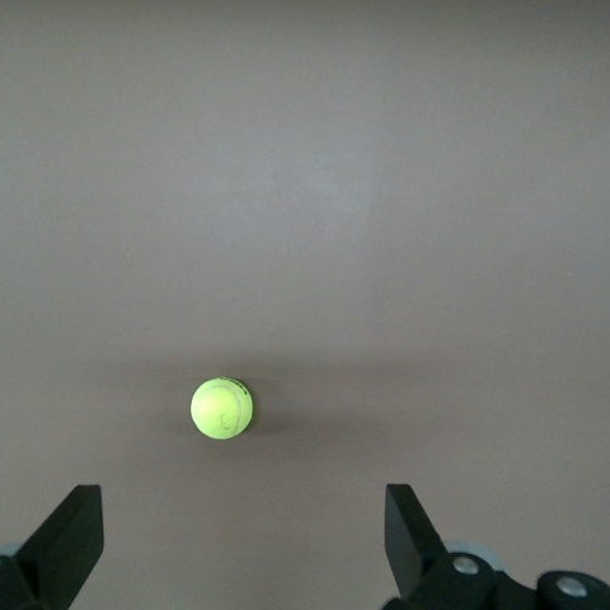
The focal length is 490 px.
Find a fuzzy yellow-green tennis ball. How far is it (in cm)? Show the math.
Position in the image: (223, 400)
Edges: (191, 408), (252, 408)
Size in pixels = 252 - 191 = 61 px
Physical size ≈ 6.4 cm
Depth = focal length · physical size / size in pixels = 490 · 6.4 / 61 = 51.4 cm
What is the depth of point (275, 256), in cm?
54.1
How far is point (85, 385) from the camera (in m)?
0.56
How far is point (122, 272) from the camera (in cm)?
54.9
